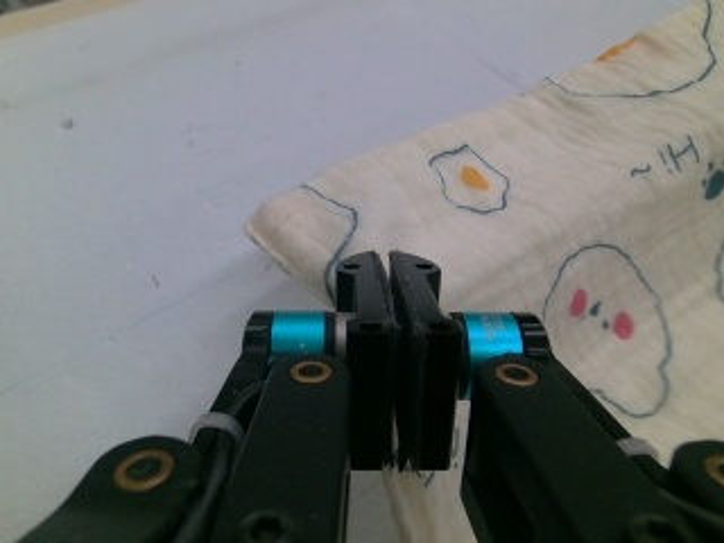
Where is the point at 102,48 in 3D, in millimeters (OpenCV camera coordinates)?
(-135, -116, 247)

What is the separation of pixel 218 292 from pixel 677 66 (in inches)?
7.54

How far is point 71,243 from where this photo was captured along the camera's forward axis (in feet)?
0.558

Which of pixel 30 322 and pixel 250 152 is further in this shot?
pixel 250 152

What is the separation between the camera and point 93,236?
173 mm

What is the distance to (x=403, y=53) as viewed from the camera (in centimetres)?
25.6

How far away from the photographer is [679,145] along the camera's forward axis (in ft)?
0.561

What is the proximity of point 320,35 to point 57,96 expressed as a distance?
13.4 centimetres

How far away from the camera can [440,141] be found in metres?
0.169

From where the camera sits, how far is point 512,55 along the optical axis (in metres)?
0.259

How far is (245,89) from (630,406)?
0.201 metres

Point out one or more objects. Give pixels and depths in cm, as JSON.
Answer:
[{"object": "mat", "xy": [514, 240], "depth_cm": 13.6}]

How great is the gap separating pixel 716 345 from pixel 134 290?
0.183 meters

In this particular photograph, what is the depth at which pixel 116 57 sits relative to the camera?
0.242 m

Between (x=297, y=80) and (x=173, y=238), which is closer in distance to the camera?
(x=173, y=238)

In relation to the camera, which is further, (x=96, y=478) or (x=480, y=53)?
(x=480, y=53)

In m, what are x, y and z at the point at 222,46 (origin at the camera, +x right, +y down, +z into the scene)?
(-0.073, -0.118, 0.252)

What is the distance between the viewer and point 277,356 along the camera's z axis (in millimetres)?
81
